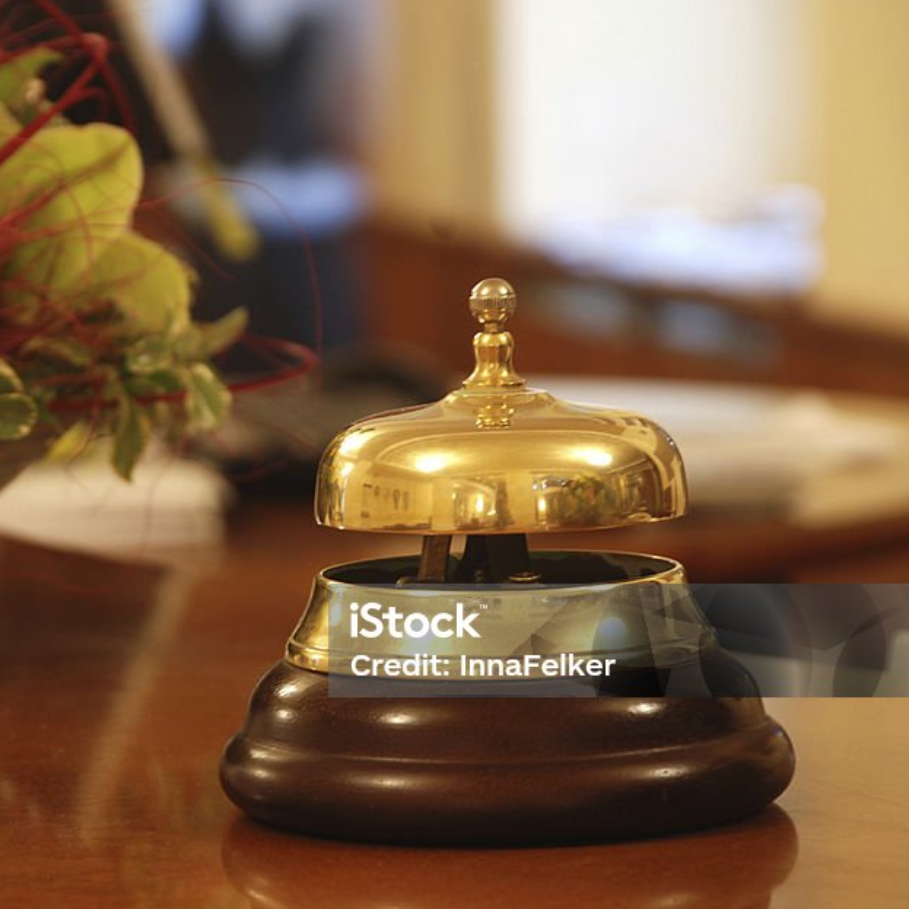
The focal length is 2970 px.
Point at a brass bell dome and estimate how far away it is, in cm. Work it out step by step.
Location: (499, 457)
Edges: (323, 460), (679, 454)
Apparent span = sqrt((679 - 323)**2 + (460 - 454)**2) = 356 px
Physical span ~ 6.5 cm
Depth = focal length * physical span / apparent span = 2970 * 6.5 / 356 = 54.2 cm
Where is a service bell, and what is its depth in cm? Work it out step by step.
Location: (504, 638)
Edges: (473, 294), (540, 839)
Apparent span = sqrt((540 - 473)**2 + (839 - 294)**2) = 549 px
Physical span ~ 10.0 cm
Depth = focal length * physical span / apparent span = 2970 * 10.0 / 549 = 54.1 cm
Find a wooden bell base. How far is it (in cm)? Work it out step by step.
Location: (498, 763)
Edges: (225, 763), (794, 768)
Apparent span = sqrt((794 - 225)**2 + (768 - 763)**2) = 569 px
Physical span ~ 10.3 cm
Depth = focal length * physical span / apparent span = 2970 * 10.3 / 569 = 53.8 cm
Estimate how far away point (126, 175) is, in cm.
74.9
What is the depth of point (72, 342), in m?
0.74
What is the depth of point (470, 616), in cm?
54.2
